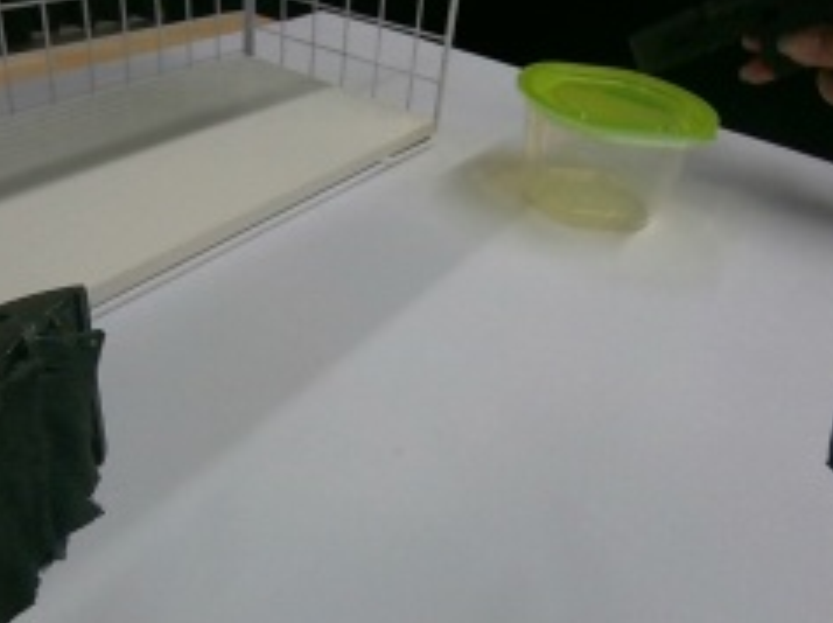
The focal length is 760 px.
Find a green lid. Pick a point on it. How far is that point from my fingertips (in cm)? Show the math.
Where the fingertips would meet: at (460, 344), depth ≈ 11.4 cm
Green lid: at (621, 106), depth ≈ 41.0 cm
Forward = object depth - fingertip depth = 41.0 - 11.4 = 29.6 cm
Right of the fingertips ≈ 11.2 cm
Down from the fingertips ≈ -10.9 cm
Distance = √(forward² + right² + down²) = √(29.6² + 11.2² + (-10.9)²) = 33.5 cm
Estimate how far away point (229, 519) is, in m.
0.219
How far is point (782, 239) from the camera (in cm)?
42.2
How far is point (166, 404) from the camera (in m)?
0.254
